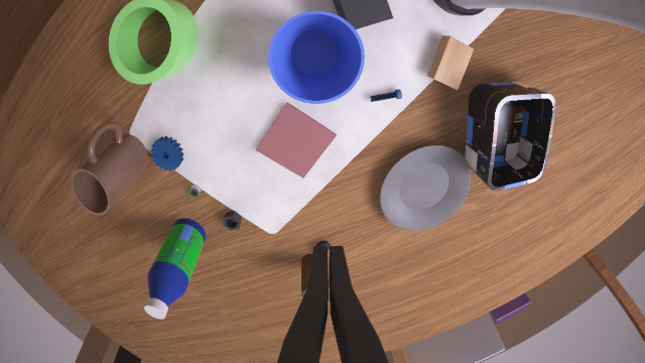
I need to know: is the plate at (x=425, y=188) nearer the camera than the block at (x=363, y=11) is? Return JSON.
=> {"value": false}
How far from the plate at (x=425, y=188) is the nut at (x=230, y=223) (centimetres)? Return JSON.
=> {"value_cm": 30.1}
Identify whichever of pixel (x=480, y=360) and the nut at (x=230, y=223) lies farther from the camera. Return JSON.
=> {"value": "pixel (x=480, y=360)"}
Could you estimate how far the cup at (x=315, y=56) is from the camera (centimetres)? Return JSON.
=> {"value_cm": 29.5}
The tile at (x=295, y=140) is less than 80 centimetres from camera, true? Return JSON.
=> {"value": true}
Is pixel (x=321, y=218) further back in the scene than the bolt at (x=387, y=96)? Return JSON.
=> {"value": true}
